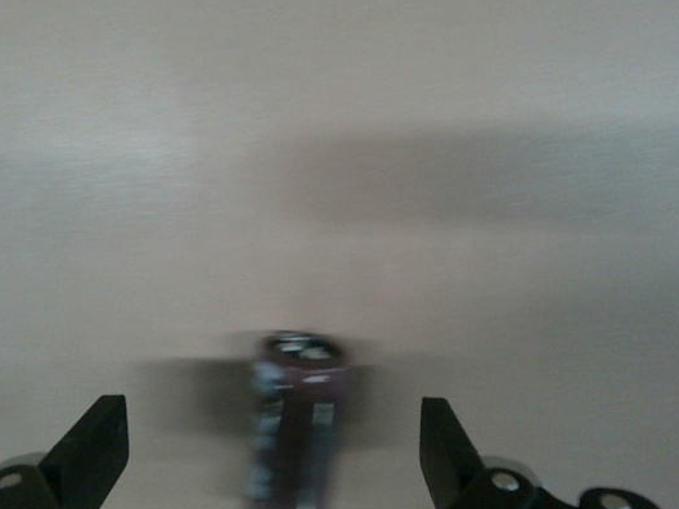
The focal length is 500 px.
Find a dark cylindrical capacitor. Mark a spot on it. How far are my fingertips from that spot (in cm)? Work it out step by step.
Where the fingertips would meet: pixel (273, 423), depth ≈ 16.4 cm
Dark cylindrical capacitor: pixel (298, 370), depth ≈ 14.5 cm
Forward = object depth - fingertip depth = 14.5 - 16.4 = -1.9 cm
Right of the fingertips ≈ 0.9 cm
Down from the fingertips ≈ -2.3 cm
Total distance = sqrt(forward^2 + right^2 + down^2) = sqrt((-1.9)^2 + 0.9^2 + (-2.3)^2) = 3.1 cm
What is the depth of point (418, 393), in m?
0.17
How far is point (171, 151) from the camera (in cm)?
16.5
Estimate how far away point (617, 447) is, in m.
0.17
